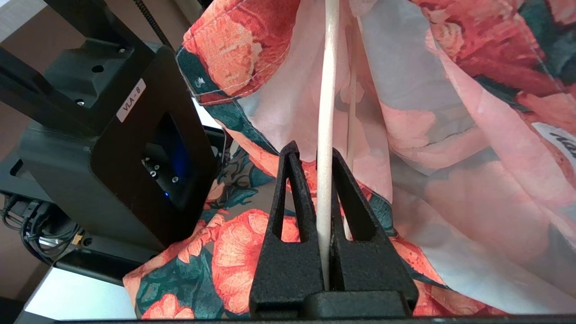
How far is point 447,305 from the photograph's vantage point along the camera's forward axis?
0.222 meters

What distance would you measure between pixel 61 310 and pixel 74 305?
1.7cm

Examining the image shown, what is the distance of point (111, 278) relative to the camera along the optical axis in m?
0.369

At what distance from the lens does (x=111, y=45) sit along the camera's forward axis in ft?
0.768

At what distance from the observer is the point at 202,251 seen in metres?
0.299

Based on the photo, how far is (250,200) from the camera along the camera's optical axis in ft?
1.049

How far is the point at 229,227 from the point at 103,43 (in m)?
0.203

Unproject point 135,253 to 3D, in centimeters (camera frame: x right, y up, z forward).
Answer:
(-20.5, -11.9, 38.4)

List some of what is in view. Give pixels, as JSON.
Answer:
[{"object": "shirt", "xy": [427, 158]}, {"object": "thin cream rod", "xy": [327, 112]}]

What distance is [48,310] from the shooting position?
14.12 inches

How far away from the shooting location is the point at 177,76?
29.2cm

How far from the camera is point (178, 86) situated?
0.990ft

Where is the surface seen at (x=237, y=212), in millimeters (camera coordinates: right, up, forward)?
(-56, -53, 316)
